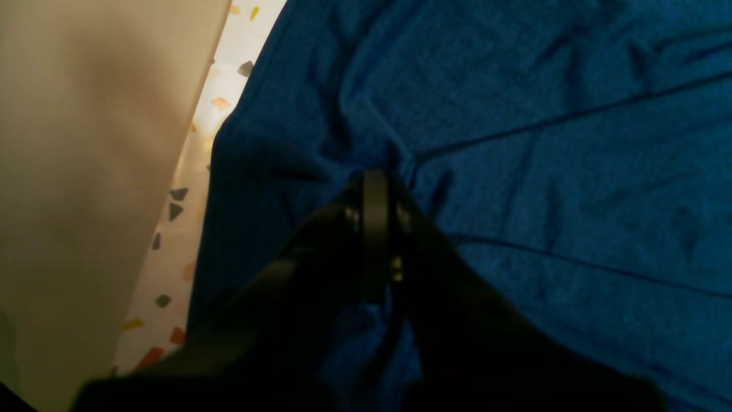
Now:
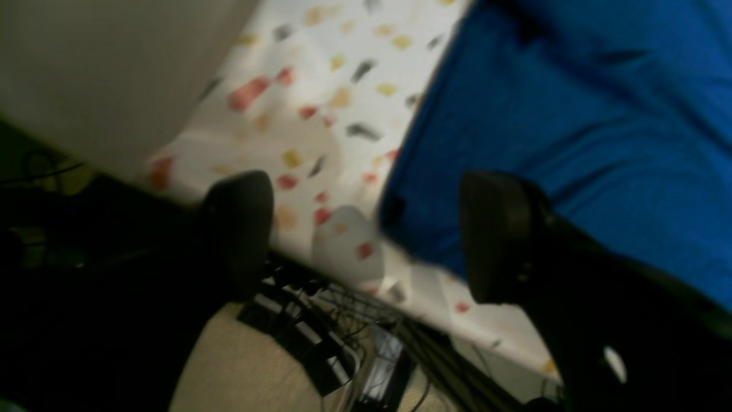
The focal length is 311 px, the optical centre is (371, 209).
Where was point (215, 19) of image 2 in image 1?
[129, 288]
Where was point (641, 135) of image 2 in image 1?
[654, 257]
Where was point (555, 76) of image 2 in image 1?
[489, 222]
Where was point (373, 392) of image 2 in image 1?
out of view
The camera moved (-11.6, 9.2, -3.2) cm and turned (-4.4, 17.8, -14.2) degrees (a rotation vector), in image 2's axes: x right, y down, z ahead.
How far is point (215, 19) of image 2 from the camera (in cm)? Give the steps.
Same point in image 1: (129, 288)
Lens distortion: small
Corrected for the turn = (129, 288) rotated by (4.4, -17.8, 14.2) degrees = (-96, 189)
Shift in x = -96 - 215 = -311 px
Pixels from centre = -96 - 371 = -467 px
Depth = (focal length · move right - pixels from centre · move ahead) / shift = (311 · (-11.6) - (-467) · (-3.2)) / (-311) = (-3607.6 - 1494.4) / (-311) = -5102 / (-311) = 16.4 cm
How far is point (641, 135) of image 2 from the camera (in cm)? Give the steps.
Same point in image 1: (654, 257)
Lens distortion: small
Corrected for the turn = (654, 257) rotated by (4.4, -17.8, 14.2) degrees = (498, 271)
Shift in x = 498 - 641 = -143 px
Pixels from centre = 498 - 371 = 127 px
Depth = (focal length · move right - pixels from centre · move ahead) / shift = (311 · (-11.6) - 127 · (-3.2)) / (-143) = (-3607.6 - (-406.4)) / (-143) = -3201.2 / (-143) = 22.4 cm
